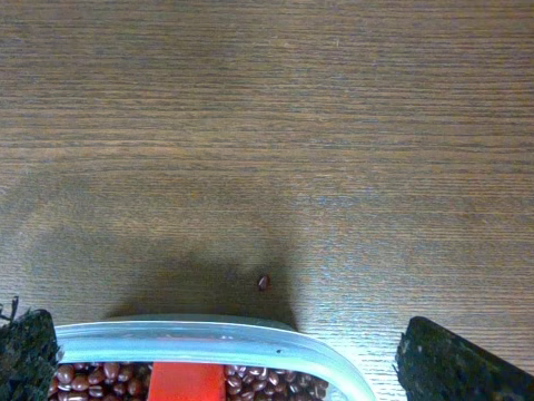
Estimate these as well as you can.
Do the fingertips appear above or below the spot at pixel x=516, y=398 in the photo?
above
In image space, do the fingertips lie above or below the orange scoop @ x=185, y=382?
above
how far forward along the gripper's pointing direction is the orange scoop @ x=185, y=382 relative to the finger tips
~32 millimeters
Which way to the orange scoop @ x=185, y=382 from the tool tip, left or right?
left
